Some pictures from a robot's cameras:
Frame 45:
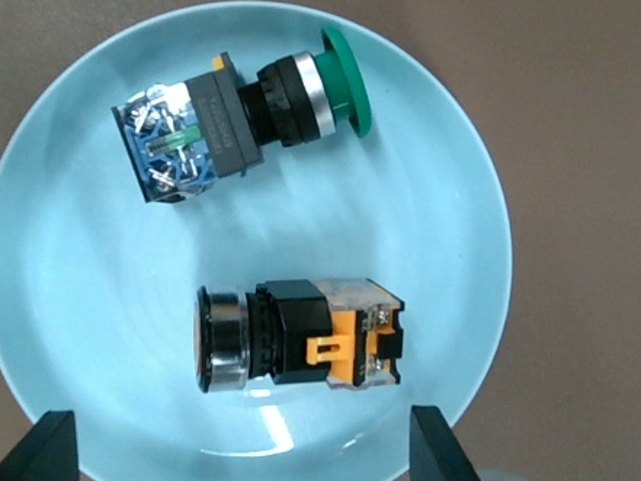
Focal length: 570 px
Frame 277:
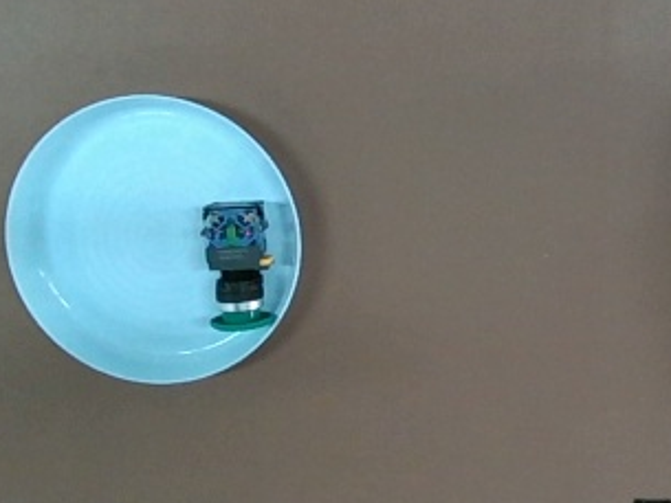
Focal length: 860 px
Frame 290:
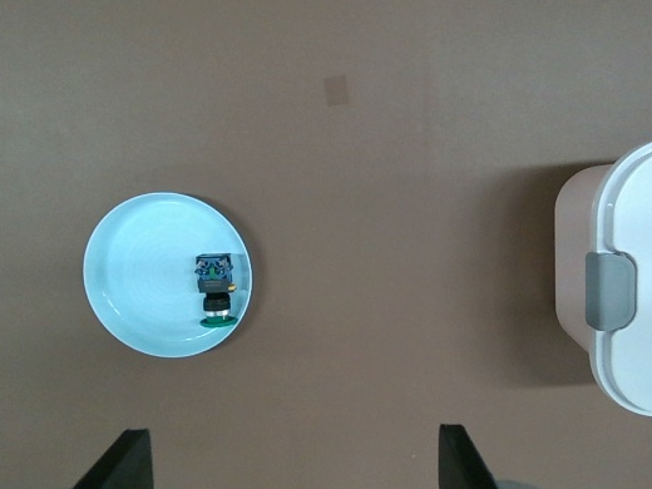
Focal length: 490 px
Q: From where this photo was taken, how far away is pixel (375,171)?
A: 529 mm.
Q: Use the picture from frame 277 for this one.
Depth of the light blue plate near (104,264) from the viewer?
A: 574 mm.
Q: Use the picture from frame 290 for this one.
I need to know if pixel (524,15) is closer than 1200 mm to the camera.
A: Yes.
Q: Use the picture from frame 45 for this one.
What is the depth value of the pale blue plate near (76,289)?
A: 205 mm.
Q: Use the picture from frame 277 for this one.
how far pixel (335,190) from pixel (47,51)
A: 199 mm.
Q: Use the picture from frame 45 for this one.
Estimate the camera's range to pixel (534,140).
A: 219 mm.
